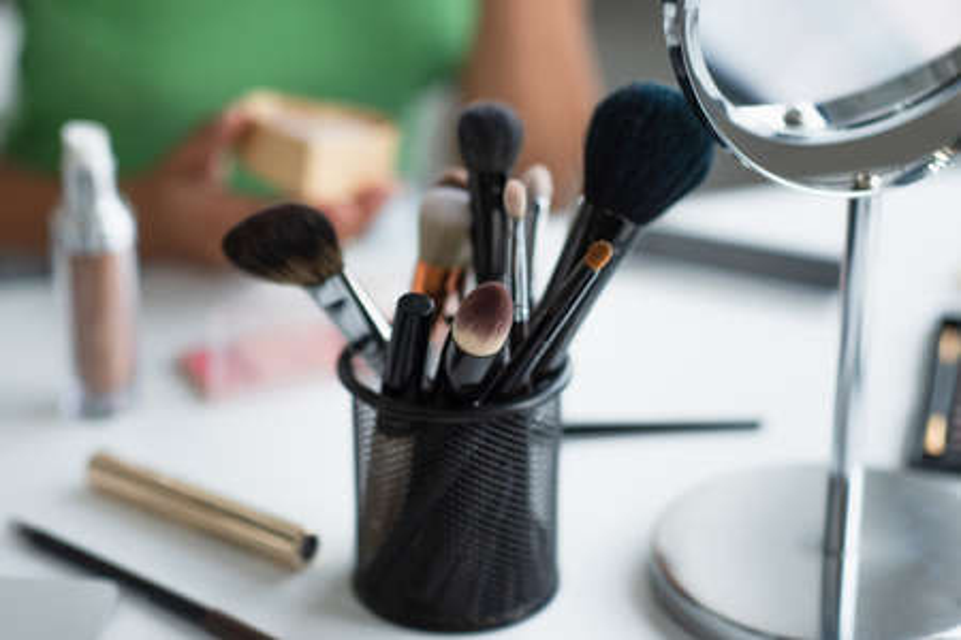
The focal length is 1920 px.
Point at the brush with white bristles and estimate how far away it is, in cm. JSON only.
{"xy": [517, 257], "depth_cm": 85.3}
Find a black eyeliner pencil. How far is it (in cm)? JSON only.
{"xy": [656, 427], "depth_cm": 105.1}
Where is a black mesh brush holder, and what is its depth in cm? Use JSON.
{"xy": [455, 506], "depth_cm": 83.7}
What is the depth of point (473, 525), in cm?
84.1
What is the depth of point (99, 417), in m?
1.059
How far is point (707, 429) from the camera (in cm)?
105.4
